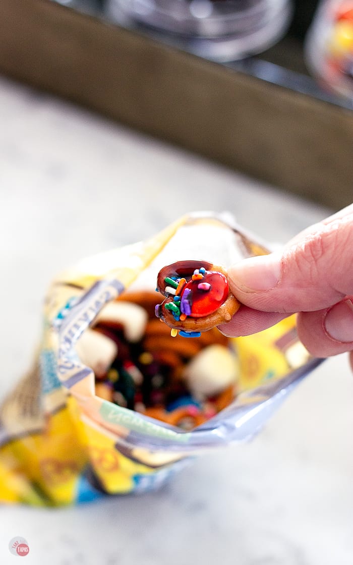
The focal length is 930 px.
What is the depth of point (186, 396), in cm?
32.6
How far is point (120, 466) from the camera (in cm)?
29.4
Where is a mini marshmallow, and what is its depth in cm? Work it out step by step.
Pixel: (211, 372)
Opposite edges: (189, 391), (232, 352)
Size in pixels = √((232 − 189)² + (391 − 352)²) = 58 px
Physical size ≈ 2.0 cm
Depth = focal length × physical size ÷ size in pixels = 930 × 2.0 ÷ 58 = 32.1 cm
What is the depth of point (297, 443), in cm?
33.9
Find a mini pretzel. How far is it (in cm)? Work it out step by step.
Pixel: (194, 296)
Opposite edges: (158, 284), (236, 310)
Size in pixels = √((236 − 158)² + (310 − 284)²) = 82 px
Physical size ≈ 2.3 cm
Depth = focal length × physical size ÷ size in pixels = 930 × 2.3 ÷ 82 = 26.1 cm
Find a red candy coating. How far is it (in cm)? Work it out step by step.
Pixel: (208, 297)
Opposite edges: (189, 315), (224, 274)
Size in pixels = √((224 − 189)² + (315 − 274)²) = 54 px
Physical size ≈ 1.4 cm
Depth = focal length × physical size ÷ size in pixels = 930 × 1.4 ÷ 54 = 24.1 cm
